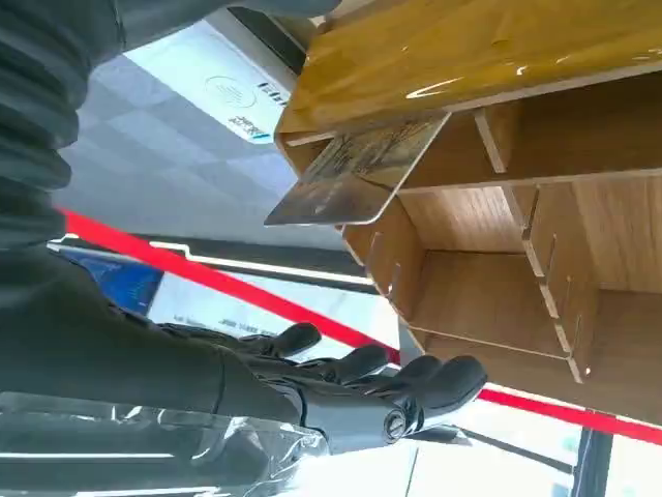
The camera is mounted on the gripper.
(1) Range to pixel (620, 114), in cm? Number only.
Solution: 12.9
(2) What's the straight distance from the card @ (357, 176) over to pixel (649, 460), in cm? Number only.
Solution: 350.7
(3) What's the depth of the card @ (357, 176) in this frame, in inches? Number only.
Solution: 5.6
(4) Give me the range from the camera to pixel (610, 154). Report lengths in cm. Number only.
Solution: 12.4
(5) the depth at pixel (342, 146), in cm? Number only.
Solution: 16.9
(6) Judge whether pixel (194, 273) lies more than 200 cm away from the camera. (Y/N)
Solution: N
